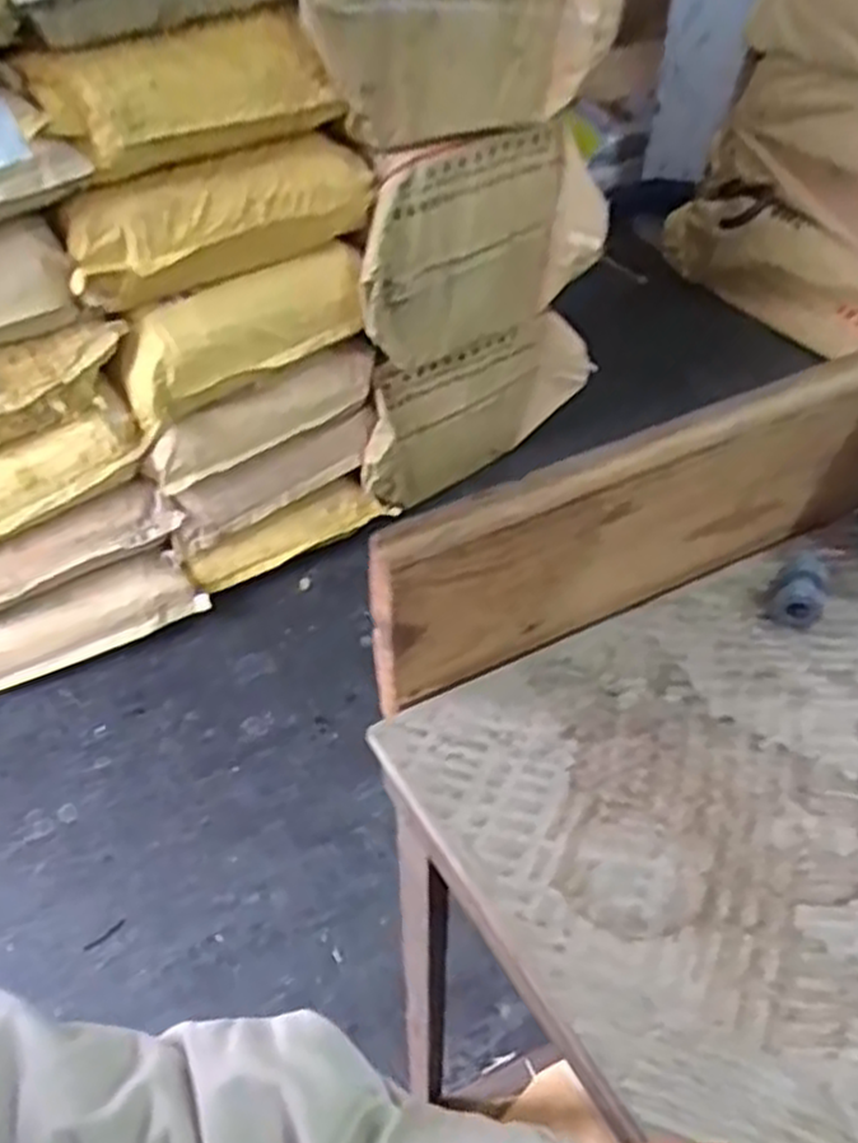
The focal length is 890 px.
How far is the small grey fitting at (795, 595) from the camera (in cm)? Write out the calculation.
Edges: (803, 551), (802, 630)
Real span ≈ 4.0 cm
Span in pixels = √((803 − 802)² + (630 − 551)²) = 79 px
Distance = focal length × real span / span in pixels = 890 × 4.0 / 79 = 45.1 cm
